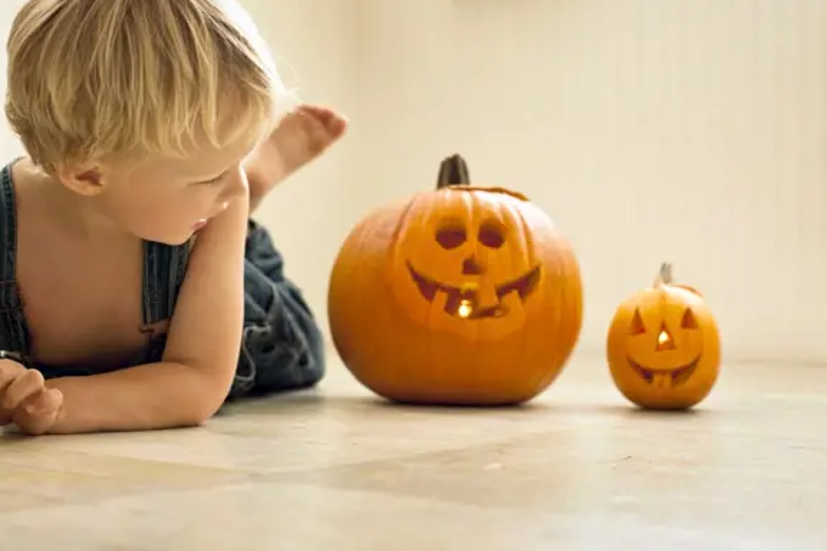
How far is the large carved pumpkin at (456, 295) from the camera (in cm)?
129.3
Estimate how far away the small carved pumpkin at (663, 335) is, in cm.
125.0
